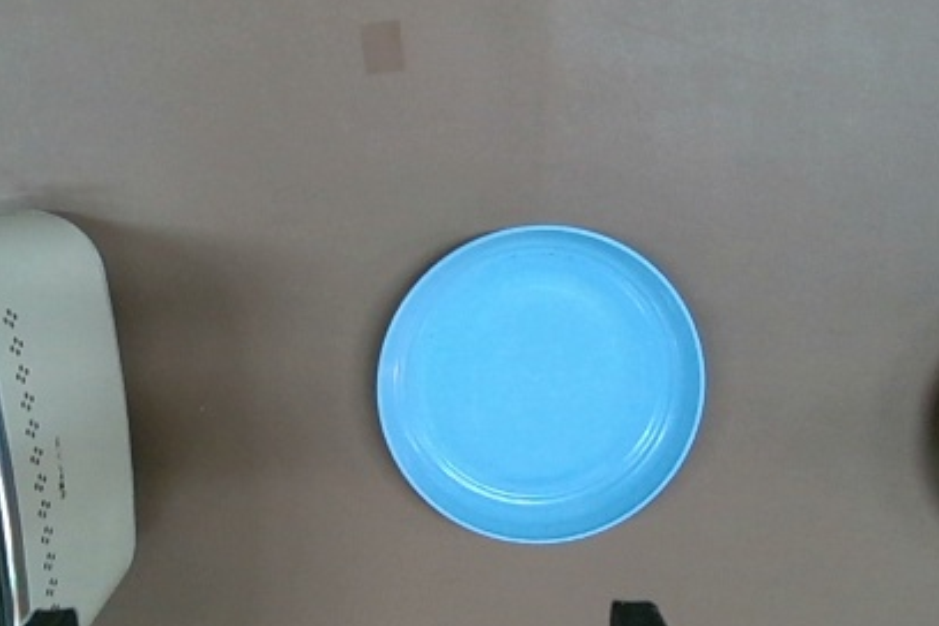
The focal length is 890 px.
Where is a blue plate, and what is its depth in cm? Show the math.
Position in the image: (541, 394)
Edge pixels: (378, 384), (705, 384)
Apparent span = 705 - 378 = 327 px
Actual span: about 20.0 cm
Distance = focal length * actual span / apparent span = 890 * 20.0 / 327 = 54.4 cm
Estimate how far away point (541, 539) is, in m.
0.559
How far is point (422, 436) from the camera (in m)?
0.559
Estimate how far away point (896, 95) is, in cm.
54.0
